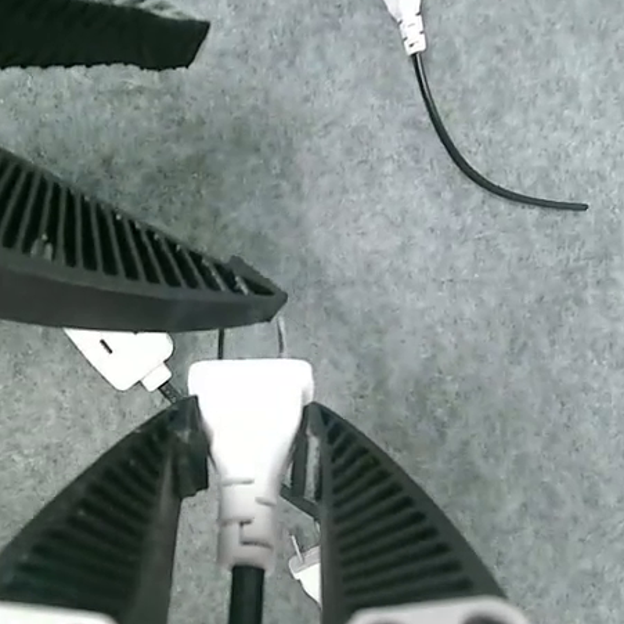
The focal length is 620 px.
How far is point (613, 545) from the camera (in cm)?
33.9
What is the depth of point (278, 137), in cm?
28.5
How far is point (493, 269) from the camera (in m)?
0.31
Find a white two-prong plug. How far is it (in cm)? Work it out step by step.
Location: (248, 439)
Edges: (251, 359), (251, 565)
Span in pixels = 565 - 359 = 206 px
Actual span: about 4.2 cm
Distance = focal length * actual span / span in pixels = 620 * 4.2 / 206 = 12.6 cm
